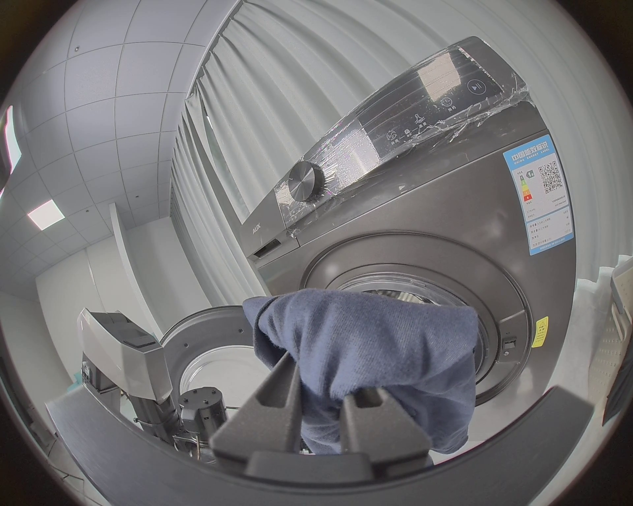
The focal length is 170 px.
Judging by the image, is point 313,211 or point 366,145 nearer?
point 366,145

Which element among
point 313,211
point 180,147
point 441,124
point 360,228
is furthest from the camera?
point 180,147

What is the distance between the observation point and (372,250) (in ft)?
0.775

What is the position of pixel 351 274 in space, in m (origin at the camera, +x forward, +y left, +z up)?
(0.279, -0.057, -0.038)

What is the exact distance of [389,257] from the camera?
0.225 m

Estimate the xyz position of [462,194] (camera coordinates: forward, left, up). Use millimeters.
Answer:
(137, -147, 59)

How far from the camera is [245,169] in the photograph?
1.117m

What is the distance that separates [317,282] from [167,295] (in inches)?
167.59

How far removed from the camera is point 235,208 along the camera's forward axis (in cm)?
127.4

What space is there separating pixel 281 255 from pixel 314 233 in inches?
4.54

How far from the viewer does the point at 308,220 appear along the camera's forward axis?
270 millimetres

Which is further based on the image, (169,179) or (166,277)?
(166,277)

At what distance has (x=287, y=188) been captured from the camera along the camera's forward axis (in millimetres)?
279

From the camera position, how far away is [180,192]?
2.007 meters

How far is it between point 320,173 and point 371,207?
0.277 ft

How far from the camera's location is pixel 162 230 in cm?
320.0

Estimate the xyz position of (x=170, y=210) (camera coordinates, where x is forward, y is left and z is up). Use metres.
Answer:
(3.176, 3.417, 0.983)

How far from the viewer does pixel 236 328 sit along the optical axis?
1.081ft

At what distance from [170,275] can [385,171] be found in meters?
4.488

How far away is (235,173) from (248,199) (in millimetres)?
240

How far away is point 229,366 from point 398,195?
43.9 cm

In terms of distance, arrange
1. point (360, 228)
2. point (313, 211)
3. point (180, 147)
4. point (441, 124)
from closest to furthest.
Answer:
point (441, 124) → point (360, 228) → point (313, 211) → point (180, 147)

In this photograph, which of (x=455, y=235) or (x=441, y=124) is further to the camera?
(x=455, y=235)
